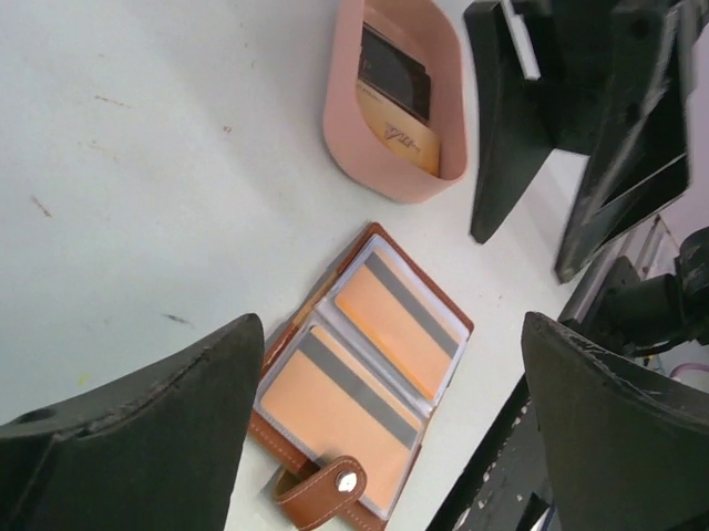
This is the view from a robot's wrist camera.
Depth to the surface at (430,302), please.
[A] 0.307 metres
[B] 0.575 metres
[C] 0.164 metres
[A] 0.307 metres
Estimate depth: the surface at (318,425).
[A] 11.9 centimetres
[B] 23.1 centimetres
[B] 23.1 centimetres
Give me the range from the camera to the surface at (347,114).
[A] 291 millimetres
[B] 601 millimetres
[A] 291 millimetres
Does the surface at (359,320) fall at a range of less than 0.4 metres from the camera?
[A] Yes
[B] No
[A] Yes
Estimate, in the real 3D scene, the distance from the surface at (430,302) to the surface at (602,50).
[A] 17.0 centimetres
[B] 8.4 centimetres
[A] 17.0 centimetres
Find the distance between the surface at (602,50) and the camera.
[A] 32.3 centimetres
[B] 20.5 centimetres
[B] 20.5 centimetres
